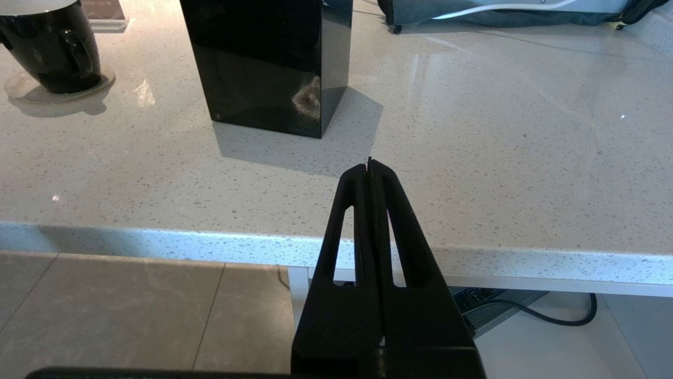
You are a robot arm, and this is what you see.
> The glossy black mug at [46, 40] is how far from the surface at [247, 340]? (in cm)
91.9 cm
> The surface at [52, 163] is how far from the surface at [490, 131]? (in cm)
43.6 cm
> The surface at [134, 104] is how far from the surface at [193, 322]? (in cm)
87.9 cm
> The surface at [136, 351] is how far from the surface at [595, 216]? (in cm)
118.9 cm
